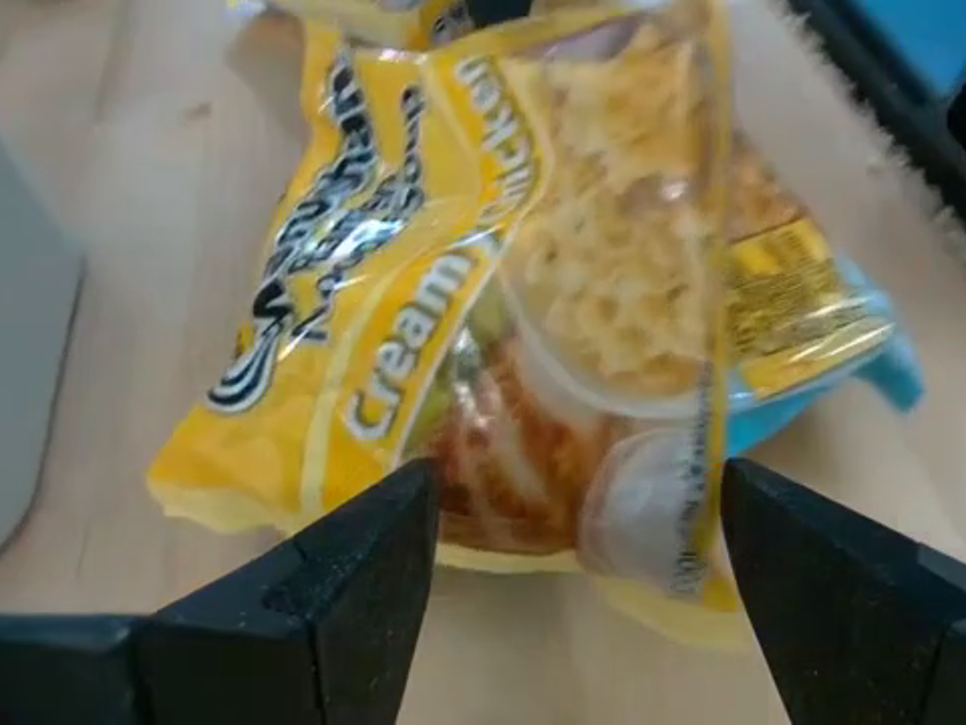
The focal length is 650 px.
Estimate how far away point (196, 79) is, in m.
0.27
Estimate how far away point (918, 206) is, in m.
0.21
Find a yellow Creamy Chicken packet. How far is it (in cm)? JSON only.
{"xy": [481, 331], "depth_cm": 10.9}
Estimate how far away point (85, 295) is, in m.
0.21
